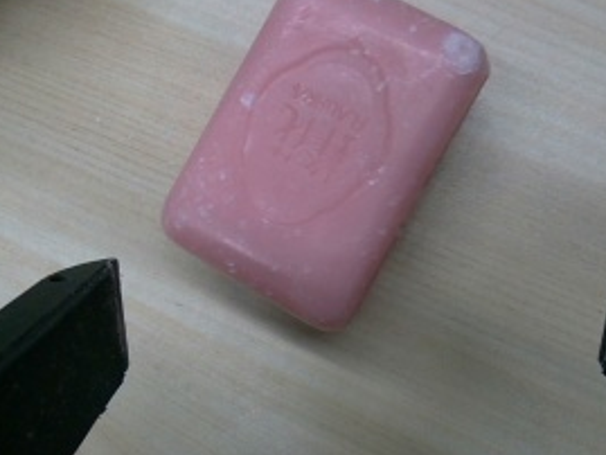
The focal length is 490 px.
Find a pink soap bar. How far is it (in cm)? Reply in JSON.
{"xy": [359, 79], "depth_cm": 11.5}
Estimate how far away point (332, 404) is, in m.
0.141
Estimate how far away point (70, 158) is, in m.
0.154
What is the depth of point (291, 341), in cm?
14.3
